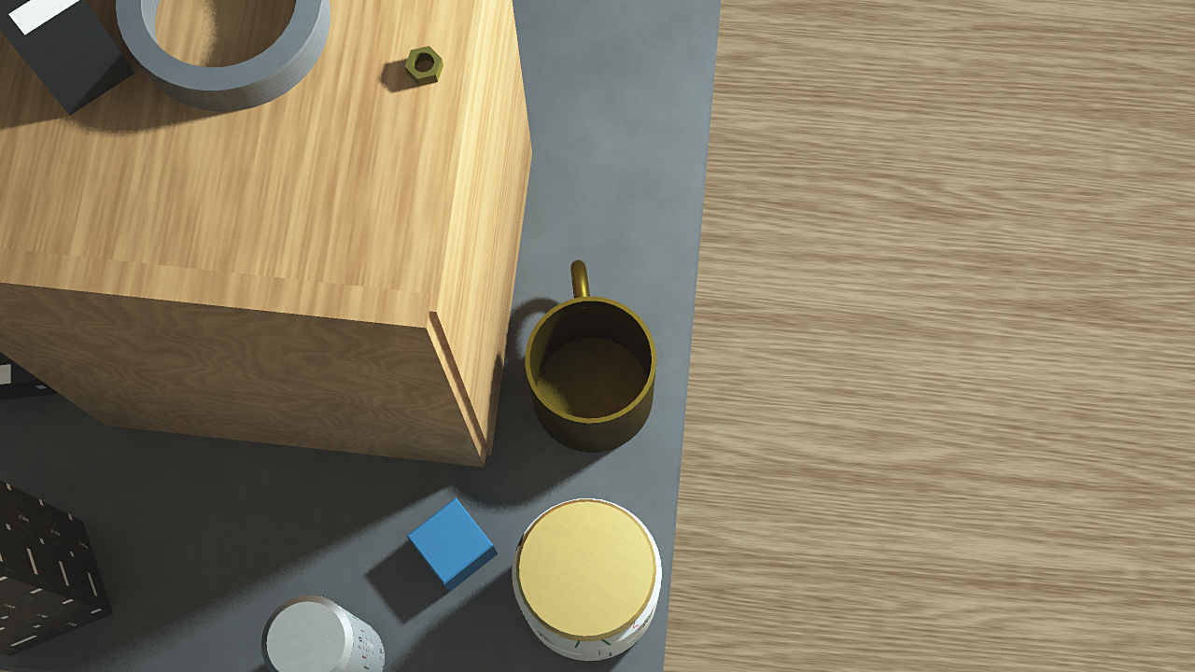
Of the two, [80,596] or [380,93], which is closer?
[380,93]

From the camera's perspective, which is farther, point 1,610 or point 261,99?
point 1,610

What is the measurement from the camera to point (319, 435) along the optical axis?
1012 mm

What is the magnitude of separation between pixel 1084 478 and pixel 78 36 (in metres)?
1.400

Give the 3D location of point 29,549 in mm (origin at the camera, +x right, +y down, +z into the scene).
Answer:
(-331, 124, 907)

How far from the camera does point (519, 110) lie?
100.3 cm

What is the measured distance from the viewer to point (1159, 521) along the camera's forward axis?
180.5 cm

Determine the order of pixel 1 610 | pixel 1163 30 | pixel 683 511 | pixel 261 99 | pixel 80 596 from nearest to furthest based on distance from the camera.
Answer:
pixel 261 99, pixel 1 610, pixel 80 596, pixel 683 511, pixel 1163 30

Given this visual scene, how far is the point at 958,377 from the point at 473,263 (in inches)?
44.15

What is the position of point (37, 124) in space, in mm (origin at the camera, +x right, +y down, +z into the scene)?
(-275, -104, 764)

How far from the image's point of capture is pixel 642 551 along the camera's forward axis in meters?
0.915

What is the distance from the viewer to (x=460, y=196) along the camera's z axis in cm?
77.5

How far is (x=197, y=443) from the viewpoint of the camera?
3.477 ft

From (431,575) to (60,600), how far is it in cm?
23.4

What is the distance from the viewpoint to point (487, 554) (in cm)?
101.2

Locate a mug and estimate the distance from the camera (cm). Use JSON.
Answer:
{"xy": [591, 370], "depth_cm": 106.7}

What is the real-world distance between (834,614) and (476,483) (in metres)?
0.839

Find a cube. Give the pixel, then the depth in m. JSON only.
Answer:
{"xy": [452, 544], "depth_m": 0.998}

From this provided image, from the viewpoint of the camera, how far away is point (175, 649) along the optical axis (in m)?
1.022
